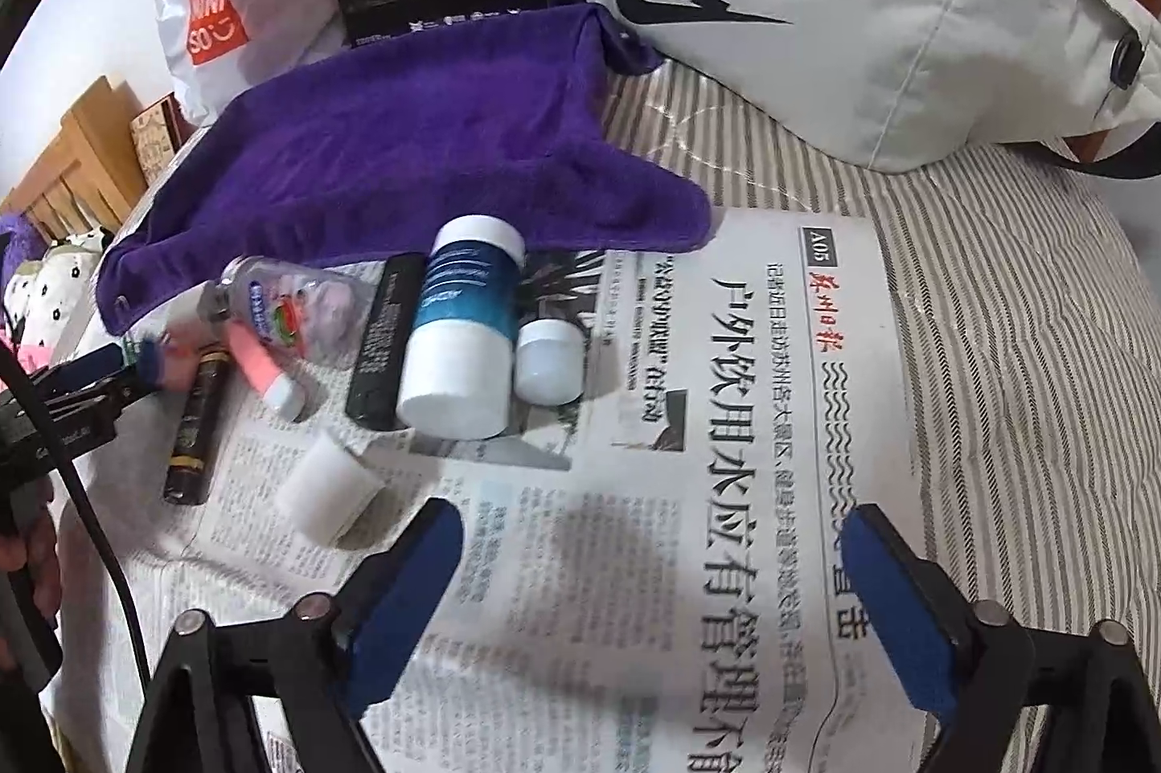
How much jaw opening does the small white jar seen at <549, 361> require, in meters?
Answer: About 0.023 m
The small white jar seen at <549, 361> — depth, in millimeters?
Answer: About 157 mm
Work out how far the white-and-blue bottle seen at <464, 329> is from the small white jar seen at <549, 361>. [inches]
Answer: About 1.2 in
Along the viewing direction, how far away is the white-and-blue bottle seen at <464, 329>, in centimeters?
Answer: About 14.5 cm
